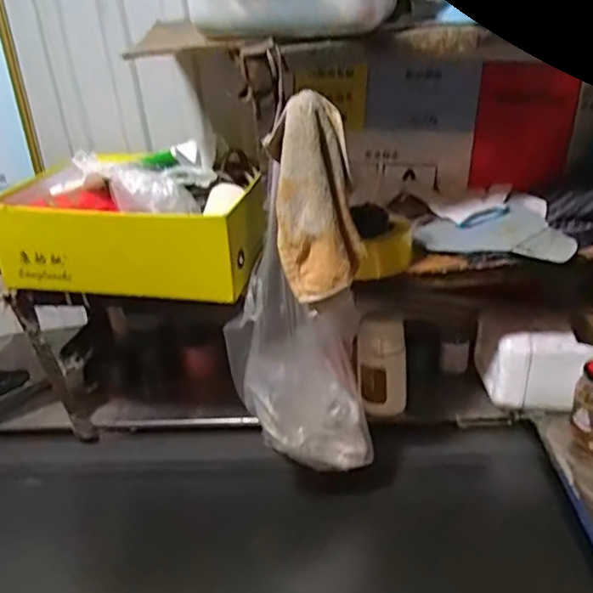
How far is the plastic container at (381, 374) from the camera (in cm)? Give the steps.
Opposite edges: (381, 318), (381, 418)
True size ≈ 15.2 cm
Size in the image = 418 - 318 = 100 px
Focal length ≈ 610 px
Distance = focal length * true size / size in the image = 610 * 15.2 / 100 = 92.7 cm
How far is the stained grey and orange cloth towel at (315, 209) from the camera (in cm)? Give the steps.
Opposite edges: (295, 94), (328, 298)
True size ≈ 23.2 cm
Size in the image = sqrt((328 - 295)^2 + (298 - 94)^2) = 207 px
Distance = focal length * true size / size in the image = 610 * 23.2 / 207 = 68.4 cm
